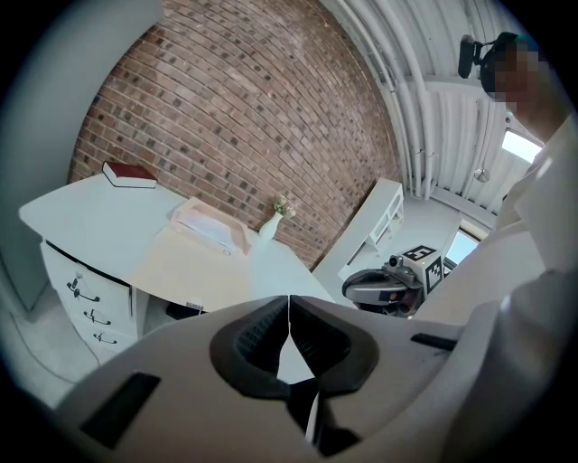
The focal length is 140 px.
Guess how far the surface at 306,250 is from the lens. 57.0 inches.
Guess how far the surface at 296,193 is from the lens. 41.3 inches.
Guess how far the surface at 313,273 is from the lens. 61.9 inches.
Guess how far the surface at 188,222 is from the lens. 19.7 inches.
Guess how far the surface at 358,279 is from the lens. 9.2 inches.
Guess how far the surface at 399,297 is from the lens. 7.3 inches.
